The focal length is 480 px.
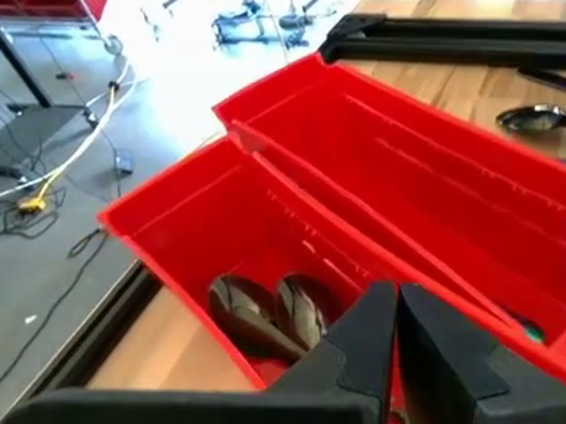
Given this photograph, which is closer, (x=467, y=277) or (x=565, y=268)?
(x=565, y=268)

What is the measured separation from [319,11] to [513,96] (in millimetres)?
3012

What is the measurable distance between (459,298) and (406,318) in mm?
118

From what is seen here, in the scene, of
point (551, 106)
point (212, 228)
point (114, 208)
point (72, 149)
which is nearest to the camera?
point (114, 208)

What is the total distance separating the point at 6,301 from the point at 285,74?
1.926 metres

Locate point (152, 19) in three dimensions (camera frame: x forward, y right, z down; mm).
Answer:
(3668, -933, -1404)

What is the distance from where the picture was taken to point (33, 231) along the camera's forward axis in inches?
88.05

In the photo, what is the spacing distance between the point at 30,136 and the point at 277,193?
272.4 cm

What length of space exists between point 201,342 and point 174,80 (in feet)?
9.513

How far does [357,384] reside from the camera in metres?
0.060

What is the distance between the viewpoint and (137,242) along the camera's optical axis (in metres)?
0.333

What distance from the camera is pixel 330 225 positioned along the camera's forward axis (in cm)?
25.5

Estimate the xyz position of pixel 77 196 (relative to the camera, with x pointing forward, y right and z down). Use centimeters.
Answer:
(235.1, -93.4, -7.0)

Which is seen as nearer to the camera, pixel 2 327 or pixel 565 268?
pixel 565 268

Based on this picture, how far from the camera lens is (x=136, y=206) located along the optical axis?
1.070 feet

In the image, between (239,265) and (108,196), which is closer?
(239,265)

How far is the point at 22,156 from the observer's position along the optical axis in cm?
255.5

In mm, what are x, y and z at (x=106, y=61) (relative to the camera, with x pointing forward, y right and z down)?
(3368, -1149, -1001)

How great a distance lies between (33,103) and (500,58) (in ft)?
9.968

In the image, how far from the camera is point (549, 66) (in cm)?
47.1

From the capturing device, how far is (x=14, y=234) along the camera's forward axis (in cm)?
225.4

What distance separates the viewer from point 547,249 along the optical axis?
10.62 inches

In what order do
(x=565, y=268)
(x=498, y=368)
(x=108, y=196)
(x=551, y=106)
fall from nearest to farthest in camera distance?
(x=498, y=368), (x=565, y=268), (x=551, y=106), (x=108, y=196)
